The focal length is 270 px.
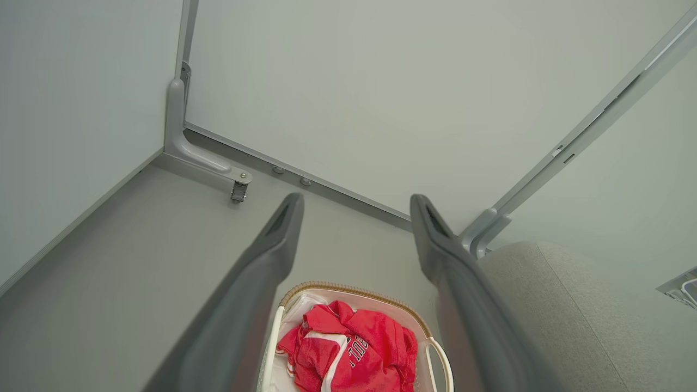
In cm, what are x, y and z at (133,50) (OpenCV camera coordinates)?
(-34.4, -24.9, 40.3)

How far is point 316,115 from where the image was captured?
0.715 meters

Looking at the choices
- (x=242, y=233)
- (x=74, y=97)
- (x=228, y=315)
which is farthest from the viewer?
(x=242, y=233)

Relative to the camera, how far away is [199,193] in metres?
0.700

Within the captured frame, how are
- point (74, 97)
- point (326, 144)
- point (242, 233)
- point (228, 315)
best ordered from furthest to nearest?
point (326, 144)
point (242, 233)
point (74, 97)
point (228, 315)

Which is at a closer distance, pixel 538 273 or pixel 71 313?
pixel 71 313

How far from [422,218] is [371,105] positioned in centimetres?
65.3

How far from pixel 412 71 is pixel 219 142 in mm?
594

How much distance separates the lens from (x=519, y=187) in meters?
0.826

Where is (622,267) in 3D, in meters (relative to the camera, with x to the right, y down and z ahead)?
(1.080, 0.237, 0.999)

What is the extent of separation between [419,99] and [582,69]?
0.387m

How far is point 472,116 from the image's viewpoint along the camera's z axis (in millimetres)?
694

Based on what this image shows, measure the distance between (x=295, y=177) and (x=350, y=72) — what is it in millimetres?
405

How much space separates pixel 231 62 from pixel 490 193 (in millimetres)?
825

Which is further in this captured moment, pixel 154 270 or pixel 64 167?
pixel 154 270

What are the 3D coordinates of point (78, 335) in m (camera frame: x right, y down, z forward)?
(-0.429, 0.203, 0.392)

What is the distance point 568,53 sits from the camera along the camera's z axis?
0.585 m

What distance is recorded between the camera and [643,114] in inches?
25.53

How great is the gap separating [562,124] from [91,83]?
99.5 cm

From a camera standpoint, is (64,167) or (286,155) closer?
(64,167)

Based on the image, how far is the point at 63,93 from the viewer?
0.312 metres

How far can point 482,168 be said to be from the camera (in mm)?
790

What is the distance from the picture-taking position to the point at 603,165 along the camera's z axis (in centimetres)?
74.8
